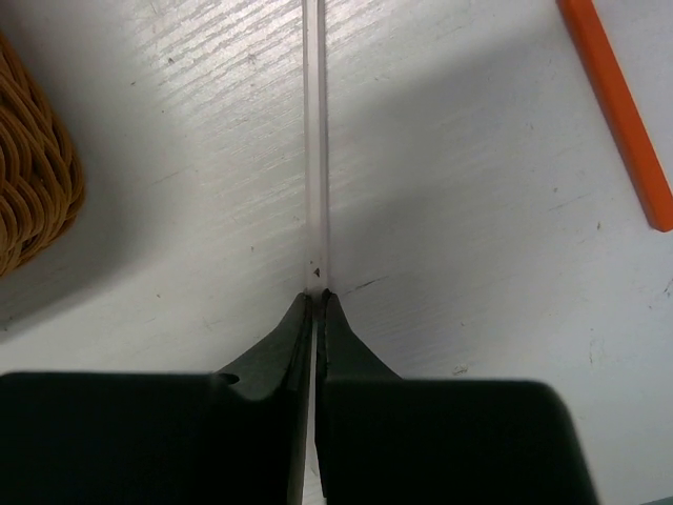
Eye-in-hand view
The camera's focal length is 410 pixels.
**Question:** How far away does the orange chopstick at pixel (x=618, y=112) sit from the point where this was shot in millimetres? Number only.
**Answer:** 119

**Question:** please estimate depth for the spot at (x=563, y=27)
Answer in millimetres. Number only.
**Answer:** 113

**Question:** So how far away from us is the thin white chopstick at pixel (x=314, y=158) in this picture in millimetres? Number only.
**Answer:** 128

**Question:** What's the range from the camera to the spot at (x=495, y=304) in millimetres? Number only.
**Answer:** 147

